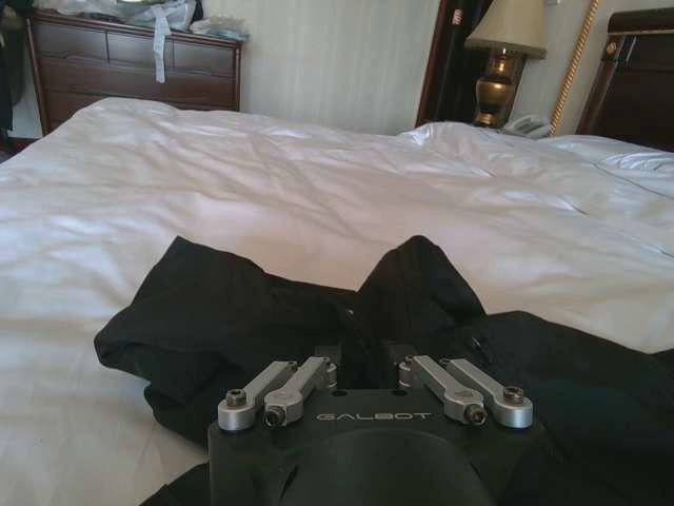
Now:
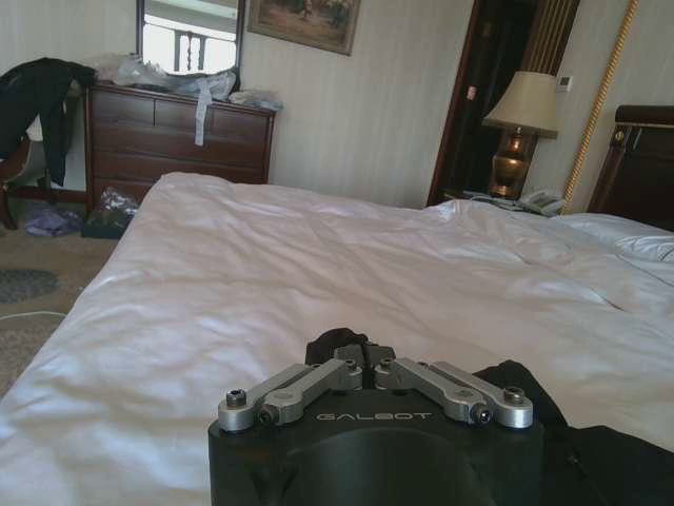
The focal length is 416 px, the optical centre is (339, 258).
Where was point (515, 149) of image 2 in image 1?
[500, 72]
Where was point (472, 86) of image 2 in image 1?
[457, 10]
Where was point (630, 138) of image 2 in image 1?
[623, 49]
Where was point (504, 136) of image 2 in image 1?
[489, 59]
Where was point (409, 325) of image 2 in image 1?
[328, 226]
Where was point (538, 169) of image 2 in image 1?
[525, 93]
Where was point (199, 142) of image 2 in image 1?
[160, 79]
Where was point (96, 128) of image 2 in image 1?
[44, 65]
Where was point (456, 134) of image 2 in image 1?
[441, 64]
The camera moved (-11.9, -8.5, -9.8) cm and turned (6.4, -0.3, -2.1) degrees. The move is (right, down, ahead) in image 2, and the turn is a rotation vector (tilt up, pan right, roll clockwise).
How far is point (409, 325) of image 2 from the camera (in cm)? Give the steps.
Same point in image 1: (328, 226)
Lens distortion: small
With the camera's turn undone = (328, 226) rotated by (-6.4, 0.3, 2.1) degrees = (331, 272)
Parallax in x = 331 - 409 = -78 px
Pixels from centre = 331 - 339 = -8 px
Depth = (focal length * move right - pixels from centre * move ahead) / parallax = (416 * (-11.9) - (-8) * (-9.8)) / (-78) = (-4950.4 - 78.4) / (-78) = -5028.8 / (-78) = 64.5 cm
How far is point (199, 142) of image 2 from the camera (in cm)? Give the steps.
Same point in image 1: (160, 79)
Lens distortion: small
With the camera's turn undone = (160, 79) rotated by (-6.4, 0.3, 2.1) degrees = (175, 126)
Parallax in x = 175 - 199 = -24 px
Pixels from centre = 175 - 339 = -164 px
Depth = (focal length * move right - pixels from centre * move ahead) / parallax = (416 * (-11.9) - (-164) * (-9.8)) / (-24) = (-4950.4 - 1607.2) / (-24) = -6557.6 / (-24) = 273.2 cm
